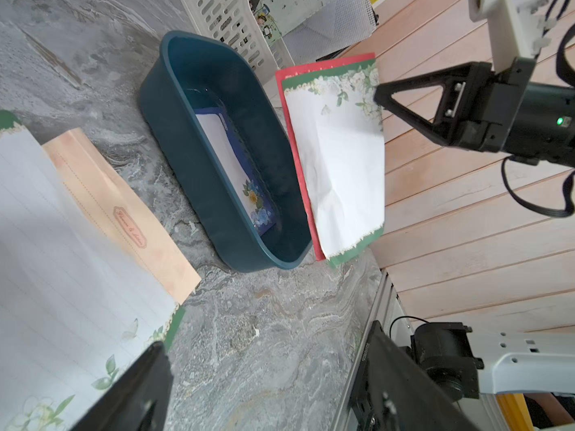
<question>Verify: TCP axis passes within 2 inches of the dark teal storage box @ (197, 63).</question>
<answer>nope</answer>
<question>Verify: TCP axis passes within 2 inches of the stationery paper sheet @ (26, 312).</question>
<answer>nope</answer>
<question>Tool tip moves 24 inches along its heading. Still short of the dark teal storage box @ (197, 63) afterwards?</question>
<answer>nope</answer>
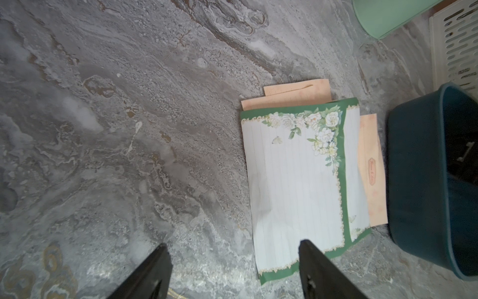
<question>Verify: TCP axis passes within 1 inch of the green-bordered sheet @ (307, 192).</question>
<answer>nope</answer>
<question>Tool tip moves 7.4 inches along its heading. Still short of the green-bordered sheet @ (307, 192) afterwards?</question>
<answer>nope</answer>
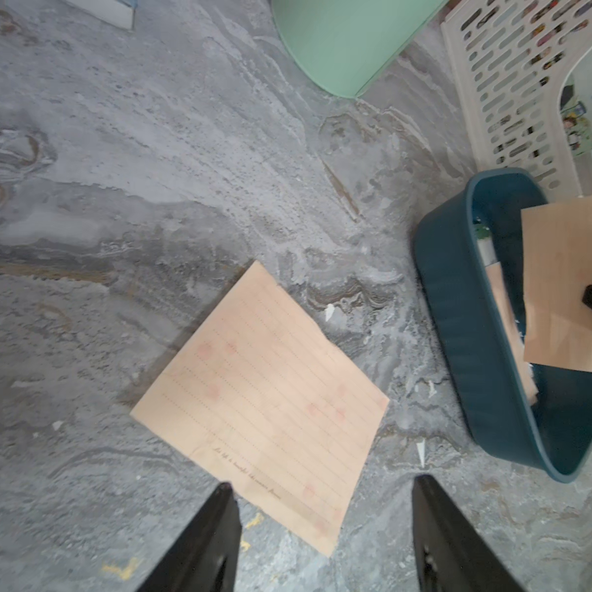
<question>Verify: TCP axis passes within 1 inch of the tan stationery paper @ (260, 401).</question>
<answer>nope</answer>
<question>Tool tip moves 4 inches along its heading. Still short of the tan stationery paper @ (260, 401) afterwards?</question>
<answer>nope</answer>
